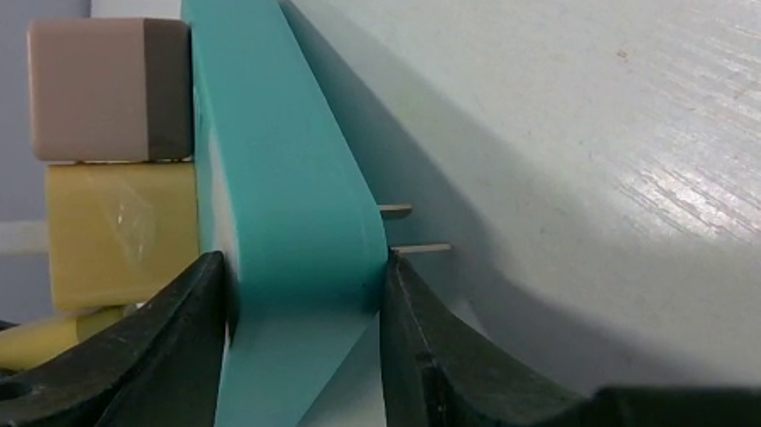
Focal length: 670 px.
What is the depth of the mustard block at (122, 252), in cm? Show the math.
Real size ≈ 3.9 cm
Edge pixels: (119, 164), (125, 301)
Size in the image = √((125 - 119)² + (301 - 164)²) = 137 px
Distance from the camera = focal length × real size / size in the image = 670 × 3.9 / 137 = 19.1 cm
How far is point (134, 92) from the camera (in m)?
0.181
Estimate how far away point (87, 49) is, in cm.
17.9
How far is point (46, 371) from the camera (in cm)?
8.3
